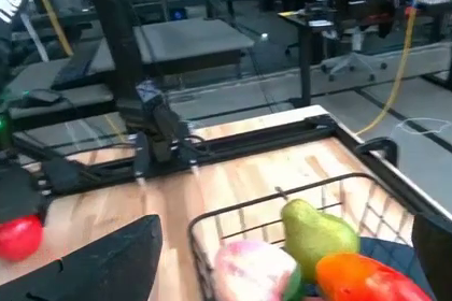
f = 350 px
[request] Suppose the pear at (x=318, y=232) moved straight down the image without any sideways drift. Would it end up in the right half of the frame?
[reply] Yes
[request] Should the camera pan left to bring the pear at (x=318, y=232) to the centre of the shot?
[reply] No
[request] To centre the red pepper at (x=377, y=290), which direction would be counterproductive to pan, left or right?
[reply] Left
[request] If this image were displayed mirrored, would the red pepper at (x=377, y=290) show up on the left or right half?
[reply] Left
